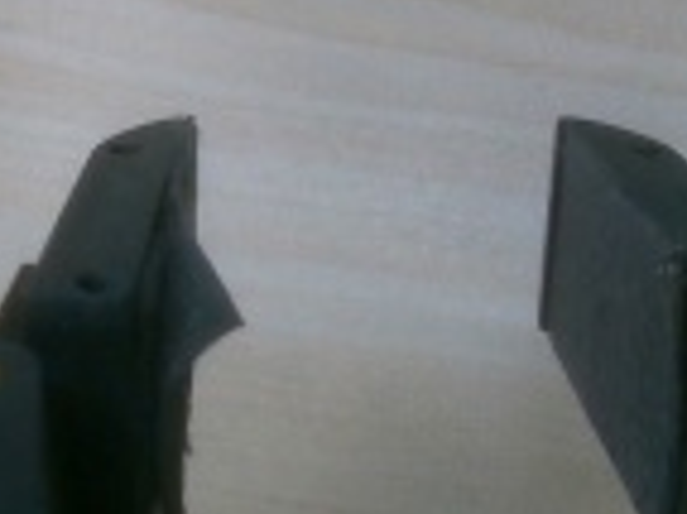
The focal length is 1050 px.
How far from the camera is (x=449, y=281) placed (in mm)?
147

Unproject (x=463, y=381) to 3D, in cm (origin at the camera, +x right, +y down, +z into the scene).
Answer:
(1.6, 1.6, 14.3)

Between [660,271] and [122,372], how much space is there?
0.133ft

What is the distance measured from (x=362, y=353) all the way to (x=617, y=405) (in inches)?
2.30

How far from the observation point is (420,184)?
0.15m

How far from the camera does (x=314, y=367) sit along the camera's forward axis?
0.480 ft

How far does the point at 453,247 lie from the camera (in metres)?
0.15

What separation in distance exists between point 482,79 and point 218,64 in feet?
0.13

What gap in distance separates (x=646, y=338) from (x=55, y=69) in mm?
110

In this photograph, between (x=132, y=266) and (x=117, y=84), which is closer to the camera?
(x=132, y=266)

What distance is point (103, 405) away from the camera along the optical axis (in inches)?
2.88

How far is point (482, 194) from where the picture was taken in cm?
14.9

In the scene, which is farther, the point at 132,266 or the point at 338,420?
the point at 338,420

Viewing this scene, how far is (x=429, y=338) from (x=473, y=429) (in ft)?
0.04

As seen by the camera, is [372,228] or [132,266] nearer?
[132,266]

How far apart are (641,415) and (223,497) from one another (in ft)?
0.24

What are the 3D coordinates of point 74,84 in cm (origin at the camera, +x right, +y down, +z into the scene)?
(-4.2, -2.7, 16.1)

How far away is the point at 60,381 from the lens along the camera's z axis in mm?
72

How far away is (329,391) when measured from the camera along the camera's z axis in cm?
14.5

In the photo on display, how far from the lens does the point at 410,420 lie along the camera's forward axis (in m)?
0.14

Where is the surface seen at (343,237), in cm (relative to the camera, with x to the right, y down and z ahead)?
(0.0, -0.3, 15.0)
